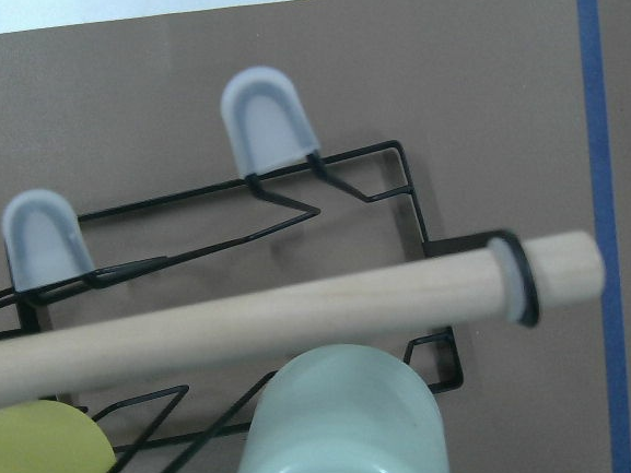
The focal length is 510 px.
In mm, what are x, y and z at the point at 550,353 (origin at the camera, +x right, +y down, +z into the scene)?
(130, 65, 282)

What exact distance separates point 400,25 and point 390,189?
0.095m

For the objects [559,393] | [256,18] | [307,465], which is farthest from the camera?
[256,18]

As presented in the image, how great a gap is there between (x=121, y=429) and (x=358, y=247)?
176 mm

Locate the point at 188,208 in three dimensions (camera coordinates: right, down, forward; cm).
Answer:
(-7.5, -1.7, 30.1)

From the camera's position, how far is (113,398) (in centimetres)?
29.7

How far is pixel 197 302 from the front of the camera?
297 millimetres

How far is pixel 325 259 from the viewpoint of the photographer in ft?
0.963

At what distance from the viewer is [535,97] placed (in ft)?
0.947

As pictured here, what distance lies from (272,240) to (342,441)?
0.545 ft

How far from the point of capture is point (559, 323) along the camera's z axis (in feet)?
0.927

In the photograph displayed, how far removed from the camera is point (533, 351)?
283 millimetres

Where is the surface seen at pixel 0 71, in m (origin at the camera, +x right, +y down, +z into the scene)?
(-0.194, -0.102, 0.311)

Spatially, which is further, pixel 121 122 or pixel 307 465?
pixel 121 122

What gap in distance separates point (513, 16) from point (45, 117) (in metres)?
0.282

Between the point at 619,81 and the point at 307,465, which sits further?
the point at 619,81

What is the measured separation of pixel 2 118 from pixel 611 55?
0.359m

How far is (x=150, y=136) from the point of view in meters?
0.304

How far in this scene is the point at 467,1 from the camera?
29.4cm

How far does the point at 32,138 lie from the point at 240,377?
192 millimetres

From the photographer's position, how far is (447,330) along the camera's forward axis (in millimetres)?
287

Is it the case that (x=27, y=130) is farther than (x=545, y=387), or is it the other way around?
(x=27, y=130)

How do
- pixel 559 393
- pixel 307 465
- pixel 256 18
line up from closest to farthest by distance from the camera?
pixel 307 465 < pixel 559 393 < pixel 256 18
